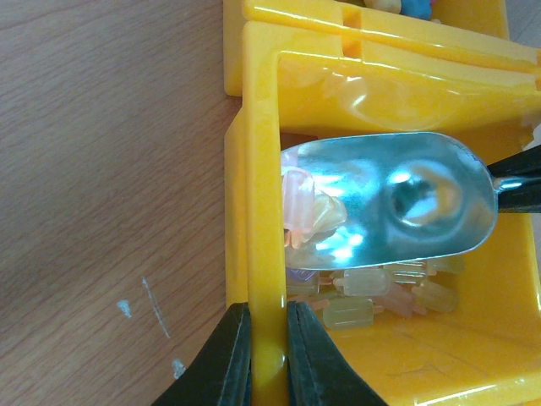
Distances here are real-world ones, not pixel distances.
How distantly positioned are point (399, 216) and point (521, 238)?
7.9 cm

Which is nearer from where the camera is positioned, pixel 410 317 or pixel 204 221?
pixel 204 221

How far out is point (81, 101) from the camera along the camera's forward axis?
0.149m

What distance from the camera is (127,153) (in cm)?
15.3

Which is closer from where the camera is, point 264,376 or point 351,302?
point 264,376

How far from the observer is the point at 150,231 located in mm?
152

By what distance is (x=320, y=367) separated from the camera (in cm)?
5.9

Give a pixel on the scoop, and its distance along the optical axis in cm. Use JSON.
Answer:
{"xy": [407, 203], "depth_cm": 14.9}

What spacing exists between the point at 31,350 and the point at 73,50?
0.131m

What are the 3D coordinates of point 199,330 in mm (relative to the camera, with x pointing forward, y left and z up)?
(154, 31, -59)

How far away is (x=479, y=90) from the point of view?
0.420ft

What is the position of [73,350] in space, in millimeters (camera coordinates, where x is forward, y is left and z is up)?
(137, 81, -61)

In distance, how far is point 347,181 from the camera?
14.4 cm

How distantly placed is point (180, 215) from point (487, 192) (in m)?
0.141

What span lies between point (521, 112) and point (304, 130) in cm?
9.9

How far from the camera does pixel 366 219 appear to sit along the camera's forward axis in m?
0.144

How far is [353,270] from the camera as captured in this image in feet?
0.537

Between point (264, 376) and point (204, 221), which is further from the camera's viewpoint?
point (204, 221)
